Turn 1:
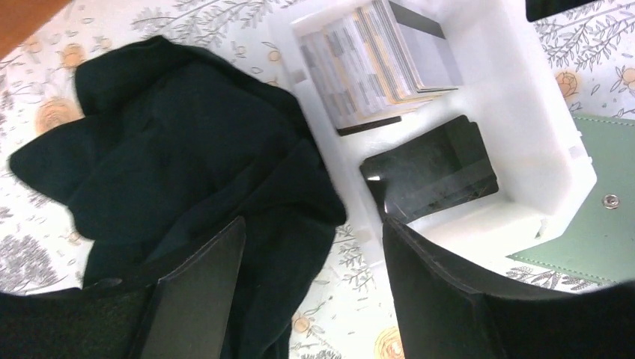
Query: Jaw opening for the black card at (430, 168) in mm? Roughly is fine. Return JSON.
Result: {"result_mm": 58}
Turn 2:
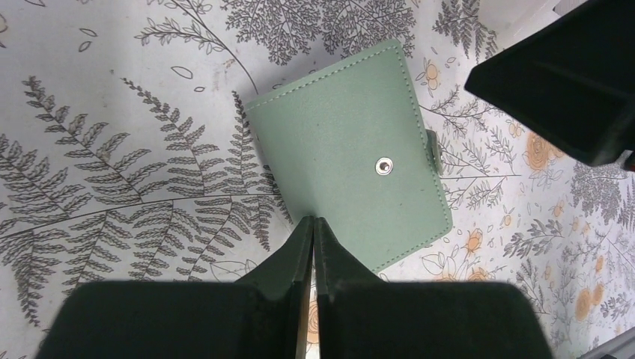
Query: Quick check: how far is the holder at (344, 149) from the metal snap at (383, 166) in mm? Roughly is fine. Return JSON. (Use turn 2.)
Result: {"result_mm": 22}
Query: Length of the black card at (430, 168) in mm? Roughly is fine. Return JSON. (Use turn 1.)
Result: {"result_mm": 87}
